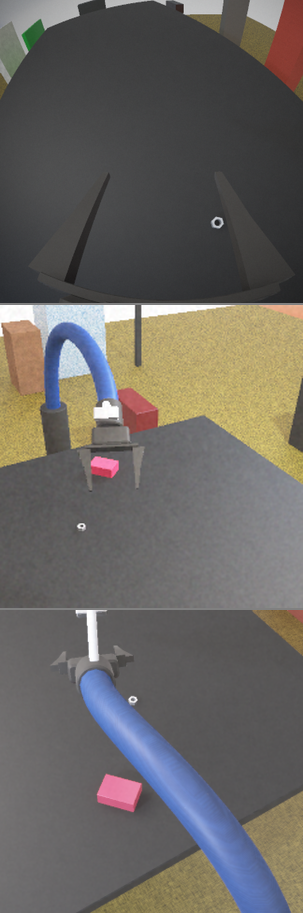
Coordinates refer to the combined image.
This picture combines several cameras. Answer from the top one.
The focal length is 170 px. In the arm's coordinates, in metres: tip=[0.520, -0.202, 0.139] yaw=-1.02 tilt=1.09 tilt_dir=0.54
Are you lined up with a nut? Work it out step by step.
Nut: at (220, 222)
Going straight down, the gripper lands at: (165, 206)
Offset right in the image ≈ 0.081 m
Offset up in the image ≈ -0.031 m
Image right, in the arm's axes = (cos(yaw), sin(yaw)) = (cos(-1.02), sin(-1.02)) = (0.523, -0.852)
Image up, in the arm's axes = (-sin(yaw), cos(yaw)) = (0.852, 0.523)
Move = offset right · image right + offset up · image up = 0.081 · (0.523, -0.852) + (-0.031) · (0.852, 0.523) = (0.016, -0.085) m
Goal = tip + move = (0.520, -0.202) + (0.016, -0.085) = (0.536, -0.287) m
Distance to move = √(0.016² + (-0.085)²) = 0.086 m
Lined up (within 0.02 m)? 0.086 ≥ 0.02, so no
